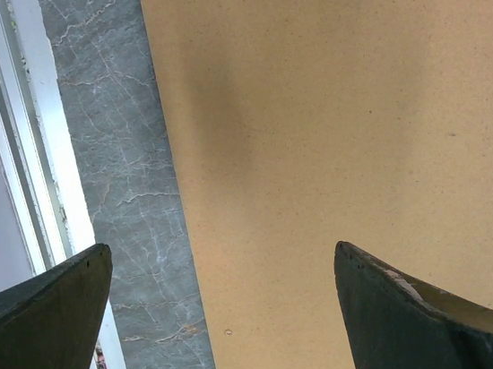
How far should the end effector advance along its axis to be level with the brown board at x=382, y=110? About 8.6 cm, forward only.
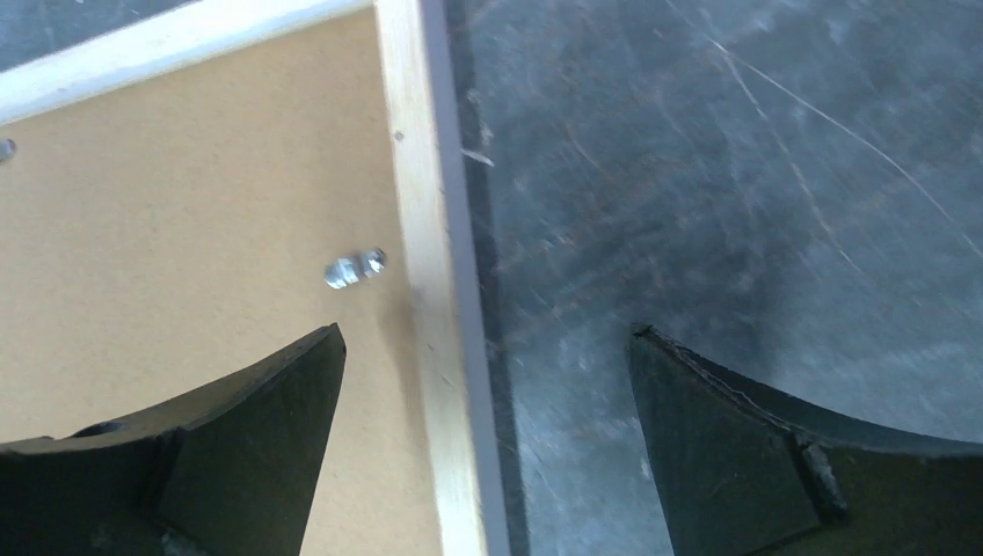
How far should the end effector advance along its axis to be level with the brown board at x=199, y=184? About 7.1 cm, forward only.
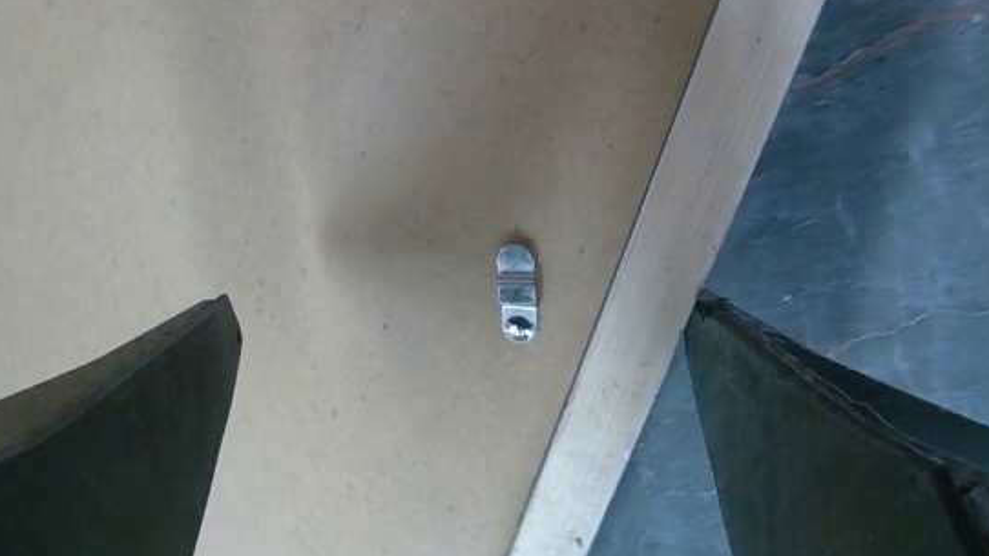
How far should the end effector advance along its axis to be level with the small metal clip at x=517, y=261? About 2.0 cm, forward only.
